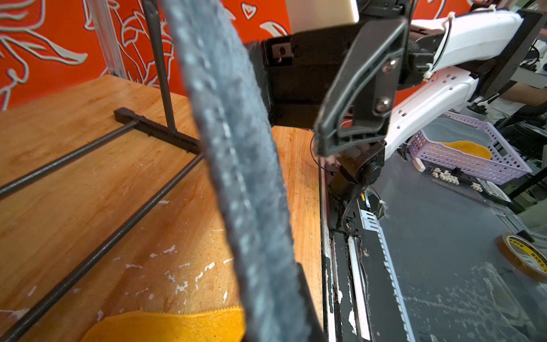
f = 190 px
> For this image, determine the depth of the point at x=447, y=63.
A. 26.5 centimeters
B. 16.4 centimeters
A. 26.5 centimeters
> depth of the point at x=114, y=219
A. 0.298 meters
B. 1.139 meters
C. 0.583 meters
A. 0.298 meters
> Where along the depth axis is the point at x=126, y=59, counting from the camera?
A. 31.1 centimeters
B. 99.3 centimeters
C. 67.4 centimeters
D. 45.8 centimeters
C. 67.4 centimeters
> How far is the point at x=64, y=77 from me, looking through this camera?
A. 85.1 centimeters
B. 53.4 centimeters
B. 53.4 centimeters
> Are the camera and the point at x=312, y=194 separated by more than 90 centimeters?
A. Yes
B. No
B. No
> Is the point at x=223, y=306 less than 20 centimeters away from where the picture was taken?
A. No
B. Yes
A. No
